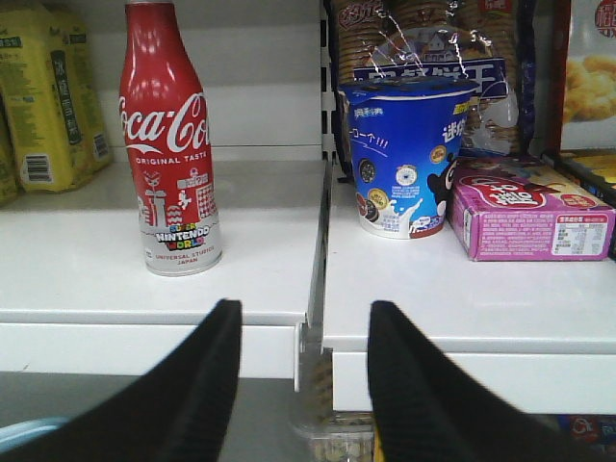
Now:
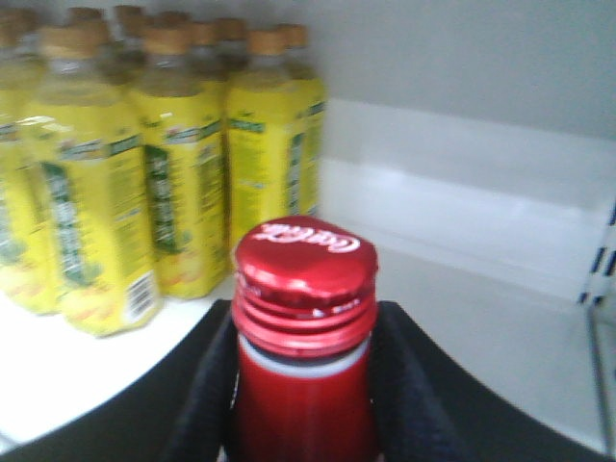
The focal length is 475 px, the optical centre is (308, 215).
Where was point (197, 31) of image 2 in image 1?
out of view
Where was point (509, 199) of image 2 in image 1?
[252, 90]
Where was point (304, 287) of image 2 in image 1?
out of view
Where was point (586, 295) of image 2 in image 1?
[325, 153]
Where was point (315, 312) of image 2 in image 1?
out of view
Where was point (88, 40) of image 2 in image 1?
out of view
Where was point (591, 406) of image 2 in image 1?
[318, 196]
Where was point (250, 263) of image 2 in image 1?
moved
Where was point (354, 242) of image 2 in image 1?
moved
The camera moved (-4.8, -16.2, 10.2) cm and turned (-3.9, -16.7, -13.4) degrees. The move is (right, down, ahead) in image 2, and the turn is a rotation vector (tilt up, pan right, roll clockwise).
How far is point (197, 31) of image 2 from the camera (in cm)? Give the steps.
Match in image 1: out of view, so can't triangulate
Depth ~ 38.2 cm
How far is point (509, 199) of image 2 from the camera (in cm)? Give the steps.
Match in image 1: (252, 90)
Lens distortion: small
With the camera's turn undone = (252, 90) rotated by (3.9, 16.7, 13.4) degrees = (427, 59)
Shift in y = 59 - 199 = -140 px
Pixels from centre = 59 - 215 = -156 px
Depth = (focal length * move down - pixels from centre * move ahead) / shift = (475 * (-16.2) - (-156) * 10.2) / (-140) = (-7695 - (-1591.2)) / (-140) = -6103.8 / (-140) = 43.6 cm
